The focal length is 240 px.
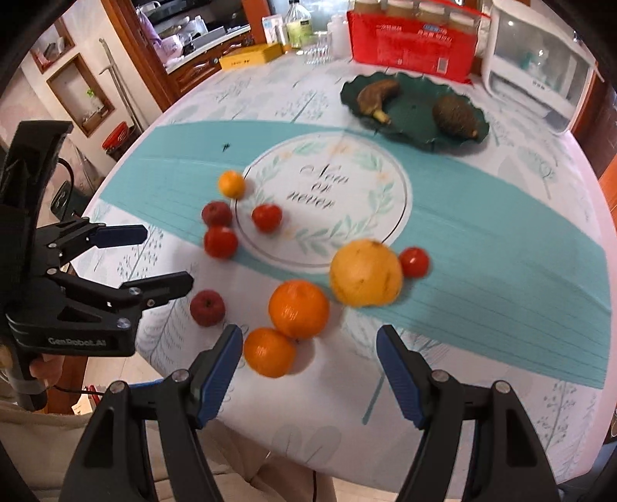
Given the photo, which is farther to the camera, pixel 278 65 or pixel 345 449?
pixel 278 65

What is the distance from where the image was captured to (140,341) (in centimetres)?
20.5

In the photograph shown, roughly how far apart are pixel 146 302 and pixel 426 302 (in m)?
0.206

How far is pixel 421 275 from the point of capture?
179 millimetres

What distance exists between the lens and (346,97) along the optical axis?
11.03 inches

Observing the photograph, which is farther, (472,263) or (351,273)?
(472,263)

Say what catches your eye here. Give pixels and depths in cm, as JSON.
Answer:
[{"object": "big yellow fruit", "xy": [365, 272], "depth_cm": 15.0}]

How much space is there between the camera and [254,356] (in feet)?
0.513

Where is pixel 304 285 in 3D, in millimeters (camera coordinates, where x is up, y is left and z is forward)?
(-14, 4, 173)

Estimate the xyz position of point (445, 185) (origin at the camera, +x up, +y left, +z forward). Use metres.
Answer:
(0.092, -0.155, 0.226)

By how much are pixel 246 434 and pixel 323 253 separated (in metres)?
0.178

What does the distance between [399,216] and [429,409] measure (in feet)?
0.635

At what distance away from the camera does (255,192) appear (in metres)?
0.258

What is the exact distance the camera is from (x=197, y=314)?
18.2 cm

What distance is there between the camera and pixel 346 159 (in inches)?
10.19

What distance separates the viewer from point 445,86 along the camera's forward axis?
284 mm

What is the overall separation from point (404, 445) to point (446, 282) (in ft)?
0.476

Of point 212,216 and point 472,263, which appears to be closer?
point 472,263
